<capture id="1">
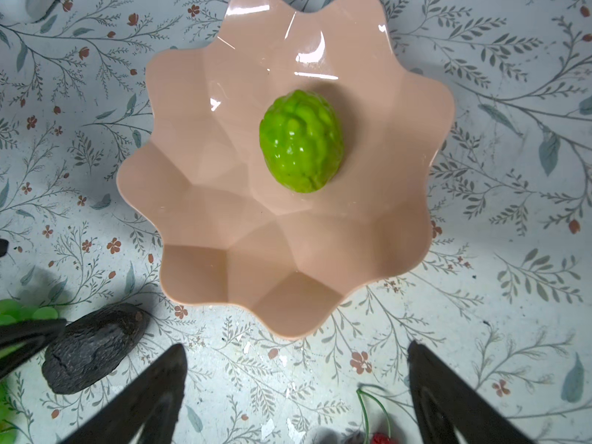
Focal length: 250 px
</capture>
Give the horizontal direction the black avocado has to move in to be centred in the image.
right
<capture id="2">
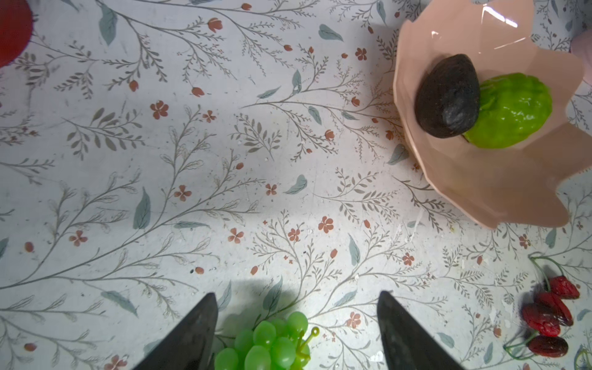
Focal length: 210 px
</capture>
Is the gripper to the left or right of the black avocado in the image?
left
